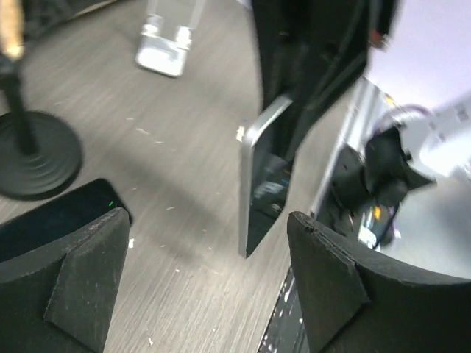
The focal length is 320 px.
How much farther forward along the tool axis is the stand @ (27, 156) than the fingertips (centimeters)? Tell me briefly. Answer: About 16.3 cm.
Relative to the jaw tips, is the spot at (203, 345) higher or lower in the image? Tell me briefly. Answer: The spot at (203, 345) is lower in the image.
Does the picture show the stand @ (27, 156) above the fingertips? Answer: Yes.
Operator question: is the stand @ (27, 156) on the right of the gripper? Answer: No
